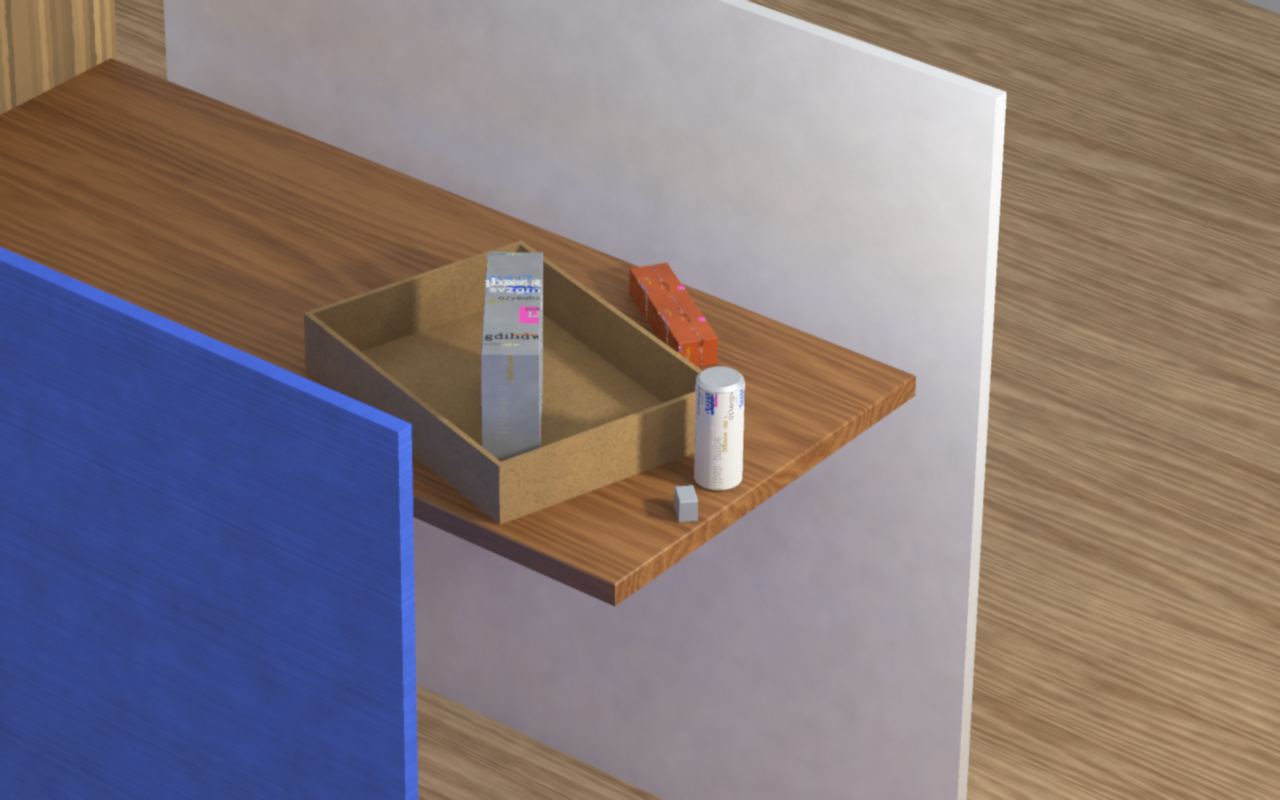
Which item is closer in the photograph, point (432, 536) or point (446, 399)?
point (446, 399)

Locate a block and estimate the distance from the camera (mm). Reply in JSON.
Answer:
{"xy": [686, 503], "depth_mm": 5122}

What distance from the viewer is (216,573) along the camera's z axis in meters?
4.861

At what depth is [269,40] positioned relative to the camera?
6.050 metres

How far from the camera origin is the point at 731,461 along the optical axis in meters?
5.169

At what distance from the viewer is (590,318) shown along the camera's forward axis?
213.52 inches

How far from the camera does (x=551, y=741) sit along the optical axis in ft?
20.578

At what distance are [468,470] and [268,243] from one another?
0.627 m

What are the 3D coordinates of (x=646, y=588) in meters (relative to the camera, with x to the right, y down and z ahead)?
(0.008, 0.242, 6.030)

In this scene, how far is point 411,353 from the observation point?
17.822 ft

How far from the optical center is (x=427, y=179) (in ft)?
19.589

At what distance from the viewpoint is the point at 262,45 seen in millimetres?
6062

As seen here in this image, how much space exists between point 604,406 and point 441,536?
948mm

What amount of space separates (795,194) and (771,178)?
37 mm

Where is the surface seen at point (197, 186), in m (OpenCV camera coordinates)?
(-0.544, -0.262, 5.776)

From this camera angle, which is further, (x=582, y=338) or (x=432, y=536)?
(x=432, y=536)

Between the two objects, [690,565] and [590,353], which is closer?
[590,353]

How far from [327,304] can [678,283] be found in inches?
16.30
